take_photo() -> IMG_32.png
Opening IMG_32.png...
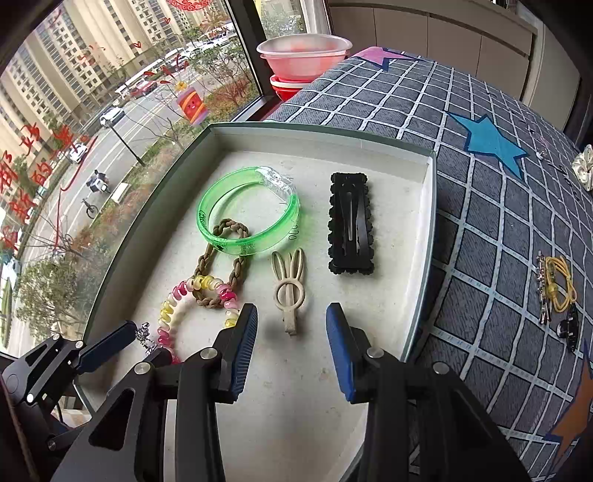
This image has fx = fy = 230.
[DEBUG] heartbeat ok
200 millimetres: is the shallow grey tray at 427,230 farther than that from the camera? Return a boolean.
False
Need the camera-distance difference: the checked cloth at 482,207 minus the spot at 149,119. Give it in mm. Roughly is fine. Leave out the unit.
-473
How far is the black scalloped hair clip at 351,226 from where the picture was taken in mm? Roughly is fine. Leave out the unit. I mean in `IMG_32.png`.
143
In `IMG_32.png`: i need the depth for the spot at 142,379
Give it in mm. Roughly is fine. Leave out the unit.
58
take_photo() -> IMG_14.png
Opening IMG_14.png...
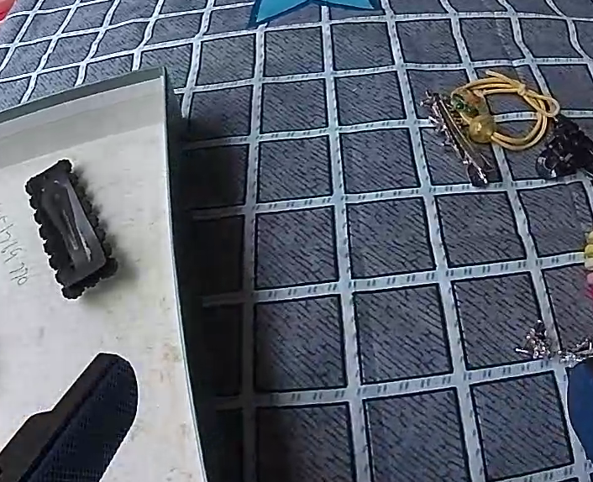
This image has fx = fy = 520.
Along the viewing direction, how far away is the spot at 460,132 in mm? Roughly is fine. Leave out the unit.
231
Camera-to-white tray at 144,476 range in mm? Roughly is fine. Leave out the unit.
168
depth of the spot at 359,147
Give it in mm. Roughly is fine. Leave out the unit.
241
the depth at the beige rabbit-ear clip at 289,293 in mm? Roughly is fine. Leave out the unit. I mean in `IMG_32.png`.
137
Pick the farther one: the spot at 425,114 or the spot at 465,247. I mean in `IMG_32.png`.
spot at 425,114
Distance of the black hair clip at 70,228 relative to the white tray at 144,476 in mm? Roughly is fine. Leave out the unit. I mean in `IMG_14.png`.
114
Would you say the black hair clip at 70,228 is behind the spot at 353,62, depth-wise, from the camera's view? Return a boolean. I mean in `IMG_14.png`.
False
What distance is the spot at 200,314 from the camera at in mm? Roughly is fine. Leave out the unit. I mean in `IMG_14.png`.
200
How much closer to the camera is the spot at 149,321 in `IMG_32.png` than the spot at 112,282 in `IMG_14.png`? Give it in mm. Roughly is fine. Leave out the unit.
60
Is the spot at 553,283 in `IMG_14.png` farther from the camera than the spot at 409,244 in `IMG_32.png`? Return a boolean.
True
